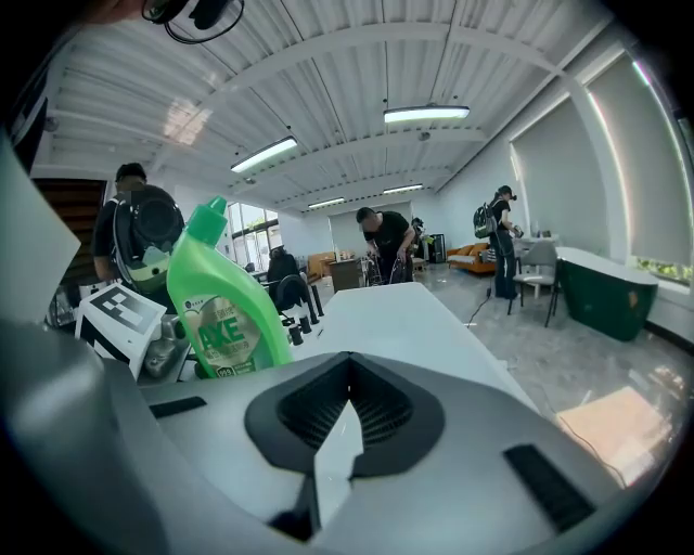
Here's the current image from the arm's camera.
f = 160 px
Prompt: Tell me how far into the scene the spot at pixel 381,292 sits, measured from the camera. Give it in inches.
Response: around 49.0 in

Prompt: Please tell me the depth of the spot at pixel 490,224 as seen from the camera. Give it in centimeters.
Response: around 160.7 cm

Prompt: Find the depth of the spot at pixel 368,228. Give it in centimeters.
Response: around 153.7 cm

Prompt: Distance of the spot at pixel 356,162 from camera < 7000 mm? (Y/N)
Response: Y

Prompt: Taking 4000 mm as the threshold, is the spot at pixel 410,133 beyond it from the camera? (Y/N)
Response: N

